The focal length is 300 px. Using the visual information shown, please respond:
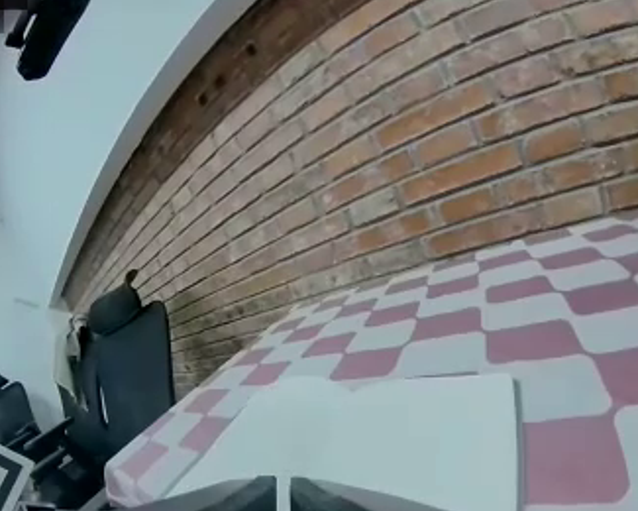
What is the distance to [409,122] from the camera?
1.868ft

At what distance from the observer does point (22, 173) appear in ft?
4.22

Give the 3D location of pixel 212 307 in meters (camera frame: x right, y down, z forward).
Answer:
(-0.378, 0.177, 1.005)

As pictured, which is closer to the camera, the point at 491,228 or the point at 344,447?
the point at 344,447

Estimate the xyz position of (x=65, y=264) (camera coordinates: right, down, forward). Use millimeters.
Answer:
(-1451, -23, 1383)

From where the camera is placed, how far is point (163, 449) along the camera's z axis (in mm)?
303

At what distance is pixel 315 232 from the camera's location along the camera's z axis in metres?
0.73

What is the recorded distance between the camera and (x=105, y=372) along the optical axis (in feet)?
2.96

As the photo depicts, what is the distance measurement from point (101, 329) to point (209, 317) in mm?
435

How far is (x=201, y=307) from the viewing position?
104.1 cm

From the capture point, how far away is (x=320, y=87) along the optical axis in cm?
62.3

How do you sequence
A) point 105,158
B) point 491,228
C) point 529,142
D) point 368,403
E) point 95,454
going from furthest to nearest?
point 95,454 → point 105,158 → point 491,228 → point 529,142 → point 368,403

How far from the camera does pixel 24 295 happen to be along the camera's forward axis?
1797 mm

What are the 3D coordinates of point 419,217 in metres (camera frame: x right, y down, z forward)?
(0.202, -0.081, 0.609)

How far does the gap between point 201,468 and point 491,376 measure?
0.960ft

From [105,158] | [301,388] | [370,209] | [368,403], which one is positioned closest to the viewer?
[368,403]

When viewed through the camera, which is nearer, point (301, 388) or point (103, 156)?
point (301, 388)

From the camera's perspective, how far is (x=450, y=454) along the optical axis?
0.16 m

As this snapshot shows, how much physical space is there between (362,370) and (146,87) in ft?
2.69

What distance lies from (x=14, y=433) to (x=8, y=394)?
28.6cm

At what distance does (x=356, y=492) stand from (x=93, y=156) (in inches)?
46.95

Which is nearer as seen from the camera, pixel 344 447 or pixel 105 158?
pixel 344 447

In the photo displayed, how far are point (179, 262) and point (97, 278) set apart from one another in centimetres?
87.5
